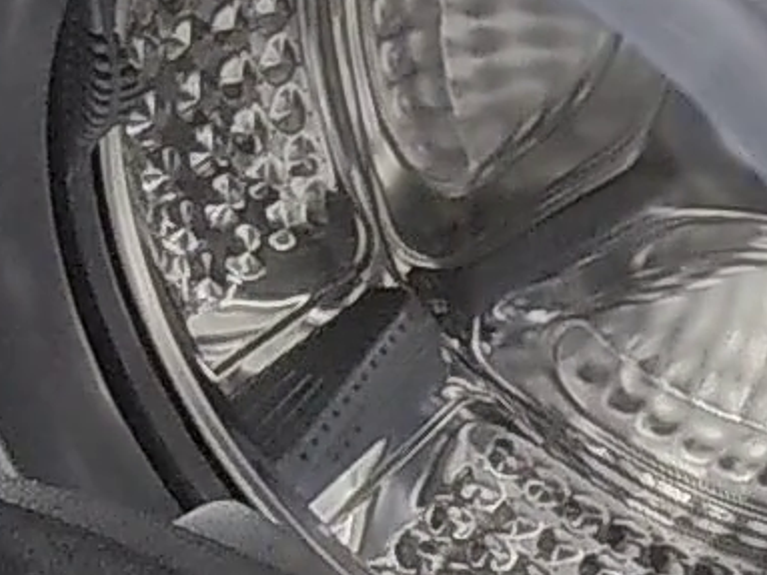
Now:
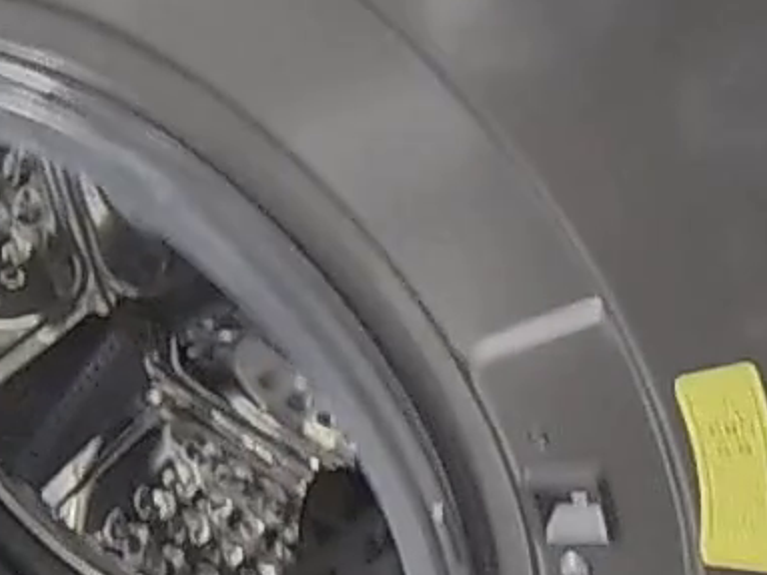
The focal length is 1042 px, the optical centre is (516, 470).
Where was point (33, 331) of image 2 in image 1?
[301, 312]
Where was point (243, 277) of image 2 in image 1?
[740, 61]
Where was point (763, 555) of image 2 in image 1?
out of view
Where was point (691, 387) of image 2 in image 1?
out of view
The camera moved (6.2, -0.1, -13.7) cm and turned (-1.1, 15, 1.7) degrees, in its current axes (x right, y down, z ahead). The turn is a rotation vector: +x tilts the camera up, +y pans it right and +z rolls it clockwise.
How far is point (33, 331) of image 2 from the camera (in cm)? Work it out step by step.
Match in image 1: (301, 312)
Lens distortion: too large to triangulate
Depth ≈ 64.5 cm
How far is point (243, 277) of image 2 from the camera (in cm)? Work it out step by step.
Match in image 1: (740, 61)
Lens distortion: too large to triangulate
Depth ≈ 25.1 cm
